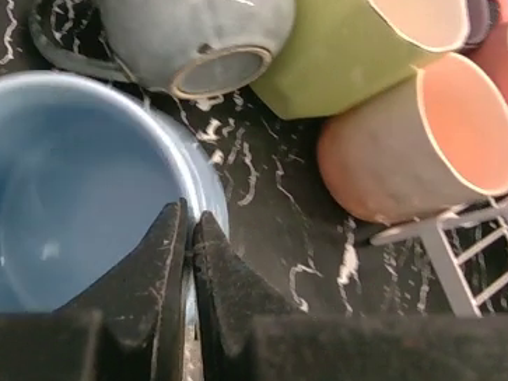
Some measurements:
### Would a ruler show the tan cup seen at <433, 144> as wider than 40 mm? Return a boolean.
True

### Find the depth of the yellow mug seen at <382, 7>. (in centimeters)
It's about 27.4 cm away.

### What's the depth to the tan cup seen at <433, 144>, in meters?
The depth is 0.281 m.

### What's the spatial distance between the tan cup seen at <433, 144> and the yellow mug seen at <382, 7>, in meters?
Approximately 0.075 m.

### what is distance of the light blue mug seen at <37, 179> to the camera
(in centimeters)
Approximately 18.0 cm.

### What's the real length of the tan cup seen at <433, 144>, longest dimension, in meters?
Somewhere around 0.117 m.

